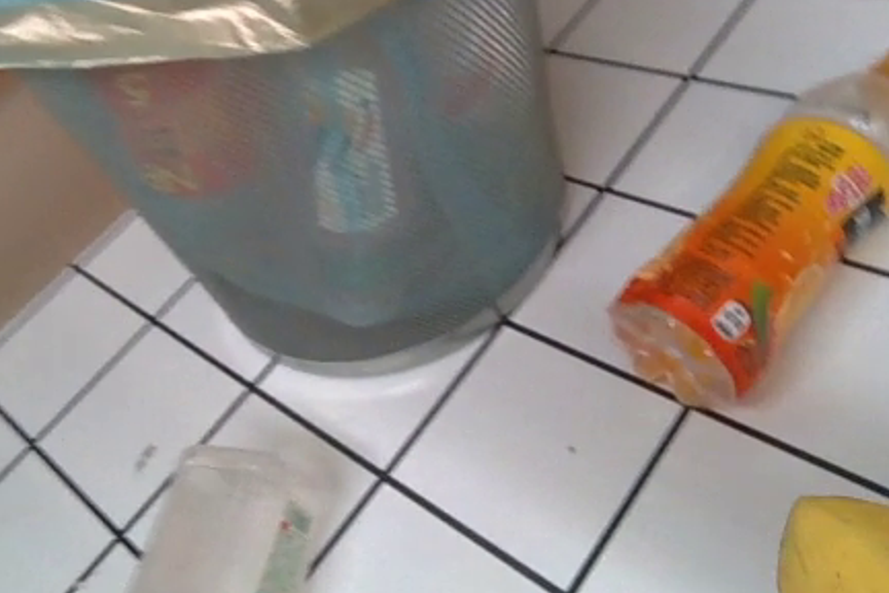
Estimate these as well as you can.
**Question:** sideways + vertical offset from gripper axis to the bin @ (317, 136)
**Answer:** Move 18 millimeters left and 26 millimeters down.

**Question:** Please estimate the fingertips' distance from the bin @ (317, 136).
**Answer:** 226 millimeters in a straight line.

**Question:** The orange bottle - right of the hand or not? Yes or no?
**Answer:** Yes.

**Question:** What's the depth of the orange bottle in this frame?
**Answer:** I'd say 321 millimeters.

